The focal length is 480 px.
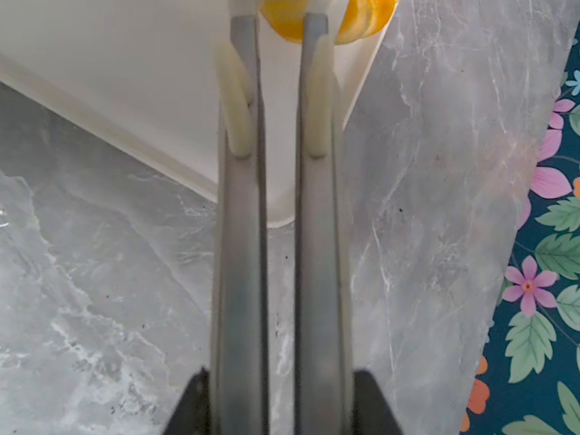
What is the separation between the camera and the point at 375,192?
0.352 meters

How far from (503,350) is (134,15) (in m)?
0.545

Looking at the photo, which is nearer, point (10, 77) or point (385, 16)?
point (10, 77)

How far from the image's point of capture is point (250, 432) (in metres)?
0.078

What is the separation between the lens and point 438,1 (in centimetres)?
35.3

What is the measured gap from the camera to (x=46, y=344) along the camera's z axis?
218 millimetres

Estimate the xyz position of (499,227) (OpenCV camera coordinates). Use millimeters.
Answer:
(212, 5, 501)

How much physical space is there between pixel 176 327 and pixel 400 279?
0.201m

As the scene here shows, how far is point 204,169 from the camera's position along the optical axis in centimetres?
24.5

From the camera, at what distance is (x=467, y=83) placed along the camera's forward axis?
40.6 centimetres

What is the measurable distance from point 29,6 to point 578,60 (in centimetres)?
64.9

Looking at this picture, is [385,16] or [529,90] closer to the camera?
[385,16]

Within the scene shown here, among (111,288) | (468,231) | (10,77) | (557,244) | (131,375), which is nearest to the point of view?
(10,77)

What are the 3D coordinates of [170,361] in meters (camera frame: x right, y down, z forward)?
(-0.063, 0.068, 0.266)

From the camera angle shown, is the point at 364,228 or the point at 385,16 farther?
the point at 364,228

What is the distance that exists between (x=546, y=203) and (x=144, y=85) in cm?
53.6

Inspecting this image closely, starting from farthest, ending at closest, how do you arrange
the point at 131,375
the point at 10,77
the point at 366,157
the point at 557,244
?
the point at 557,244
the point at 366,157
the point at 131,375
the point at 10,77

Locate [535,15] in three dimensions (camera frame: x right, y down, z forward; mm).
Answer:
(251, -195, 467)

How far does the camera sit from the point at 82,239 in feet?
0.707

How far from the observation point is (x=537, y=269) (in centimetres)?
58.2

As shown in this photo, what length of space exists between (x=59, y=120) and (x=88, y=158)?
0.020 meters

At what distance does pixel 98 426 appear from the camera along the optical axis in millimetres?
247

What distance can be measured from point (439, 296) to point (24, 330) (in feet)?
1.119
